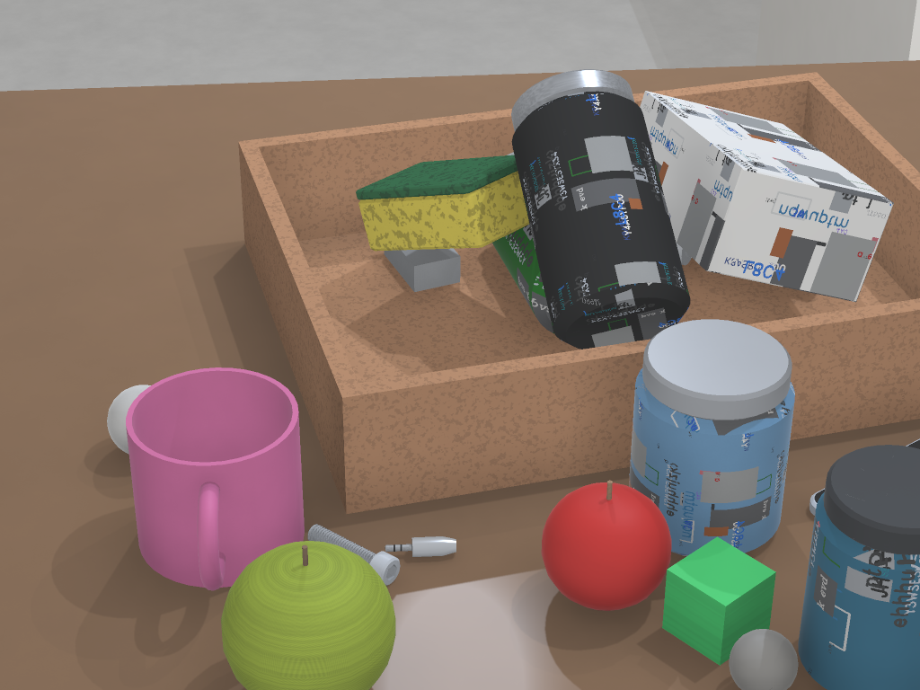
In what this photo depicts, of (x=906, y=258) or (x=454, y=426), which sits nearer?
(x=454, y=426)

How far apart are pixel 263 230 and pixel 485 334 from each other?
0.490 ft

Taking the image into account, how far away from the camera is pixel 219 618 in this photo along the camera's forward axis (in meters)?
0.961

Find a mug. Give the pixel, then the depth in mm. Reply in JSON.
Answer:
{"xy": [220, 499], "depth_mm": 951}

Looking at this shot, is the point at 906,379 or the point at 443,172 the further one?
the point at 443,172

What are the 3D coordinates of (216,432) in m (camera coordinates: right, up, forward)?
(-0.129, -0.047, 1.031)

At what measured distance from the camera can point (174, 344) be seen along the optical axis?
1.172 metres

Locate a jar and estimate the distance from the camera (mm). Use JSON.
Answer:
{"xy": [597, 210], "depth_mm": 1058}

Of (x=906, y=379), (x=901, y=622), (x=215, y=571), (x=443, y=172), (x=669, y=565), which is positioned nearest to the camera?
(x=901, y=622)

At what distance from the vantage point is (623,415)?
104.8cm

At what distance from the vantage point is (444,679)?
92.5 cm

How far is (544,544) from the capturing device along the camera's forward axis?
95.6 cm

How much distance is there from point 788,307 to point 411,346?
0.781 ft

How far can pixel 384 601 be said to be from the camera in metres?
0.888

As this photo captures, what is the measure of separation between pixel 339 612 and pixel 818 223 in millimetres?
402

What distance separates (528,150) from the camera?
1095 millimetres

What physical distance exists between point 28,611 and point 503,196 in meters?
0.369

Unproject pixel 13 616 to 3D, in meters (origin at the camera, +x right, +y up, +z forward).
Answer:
(-0.221, -0.135, 0.962)

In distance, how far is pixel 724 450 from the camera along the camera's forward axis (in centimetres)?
95.7
